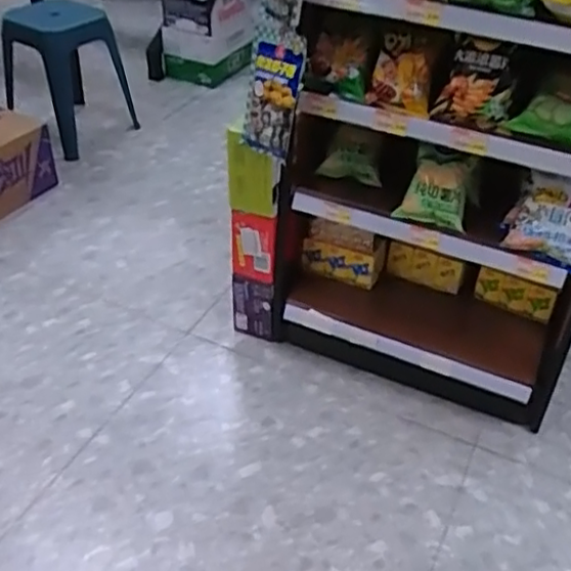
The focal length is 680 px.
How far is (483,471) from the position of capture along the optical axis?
5.068ft

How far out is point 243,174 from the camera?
5.297 feet

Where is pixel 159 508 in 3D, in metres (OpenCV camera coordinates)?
(-0.262, 0.462, 1.458)

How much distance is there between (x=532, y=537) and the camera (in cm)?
142.2

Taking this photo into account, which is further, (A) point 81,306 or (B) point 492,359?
(A) point 81,306

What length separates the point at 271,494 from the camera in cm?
149.0

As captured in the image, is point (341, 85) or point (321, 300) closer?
point (341, 85)

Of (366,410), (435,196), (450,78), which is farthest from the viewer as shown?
(366,410)

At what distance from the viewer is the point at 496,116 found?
4.402ft

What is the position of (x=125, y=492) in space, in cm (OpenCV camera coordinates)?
(-33.9, 43.9, 149.1)

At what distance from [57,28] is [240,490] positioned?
6.352ft

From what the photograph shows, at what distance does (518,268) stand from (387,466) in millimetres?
532

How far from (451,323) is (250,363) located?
524 millimetres

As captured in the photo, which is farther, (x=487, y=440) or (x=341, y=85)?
(x=487, y=440)

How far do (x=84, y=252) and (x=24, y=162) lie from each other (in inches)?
16.12

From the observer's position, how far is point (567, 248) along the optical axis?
1.398m

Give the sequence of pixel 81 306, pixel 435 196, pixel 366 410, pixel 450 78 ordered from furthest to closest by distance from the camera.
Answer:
pixel 81 306, pixel 366 410, pixel 435 196, pixel 450 78

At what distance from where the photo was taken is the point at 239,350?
5.949 feet

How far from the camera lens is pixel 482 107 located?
1.338 meters

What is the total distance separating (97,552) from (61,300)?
0.815 meters

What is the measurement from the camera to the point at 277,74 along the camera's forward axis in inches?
56.48

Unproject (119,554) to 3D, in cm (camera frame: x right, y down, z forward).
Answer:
(-32.3, 52.2, 137.3)

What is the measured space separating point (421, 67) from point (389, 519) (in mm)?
947
